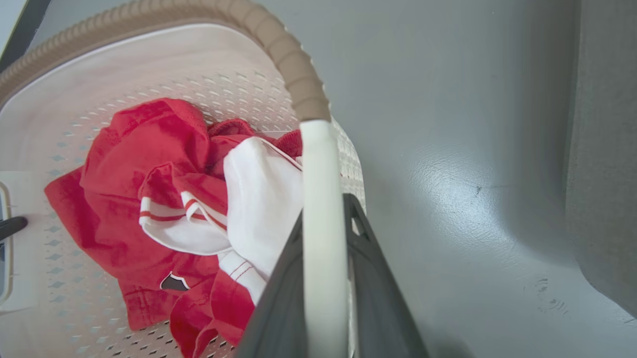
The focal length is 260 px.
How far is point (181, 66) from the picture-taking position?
145 mm

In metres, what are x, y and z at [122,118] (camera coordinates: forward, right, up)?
(0.181, -0.137, 0.042)

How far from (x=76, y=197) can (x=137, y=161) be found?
0.08 meters

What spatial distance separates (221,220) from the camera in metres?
0.17

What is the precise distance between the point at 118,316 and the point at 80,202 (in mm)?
104

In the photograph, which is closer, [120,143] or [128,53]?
[128,53]

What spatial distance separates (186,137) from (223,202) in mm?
51

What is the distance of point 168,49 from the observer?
5.20 inches

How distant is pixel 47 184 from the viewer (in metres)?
0.20

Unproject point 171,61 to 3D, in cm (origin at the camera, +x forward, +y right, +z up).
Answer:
(14.2, -8.0, 6.4)

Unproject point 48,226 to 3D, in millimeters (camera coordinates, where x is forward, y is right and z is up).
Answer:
(208, -224, -39)

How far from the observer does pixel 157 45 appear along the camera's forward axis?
0.425 ft

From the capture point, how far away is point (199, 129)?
18.0cm

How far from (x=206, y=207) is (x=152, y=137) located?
0.06 meters

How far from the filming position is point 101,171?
18.0 cm

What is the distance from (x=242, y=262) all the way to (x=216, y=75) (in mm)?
116

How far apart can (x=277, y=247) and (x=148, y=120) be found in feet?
0.41

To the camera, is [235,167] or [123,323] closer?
[235,167]

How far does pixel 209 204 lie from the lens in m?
0.17

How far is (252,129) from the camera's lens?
20.4cm
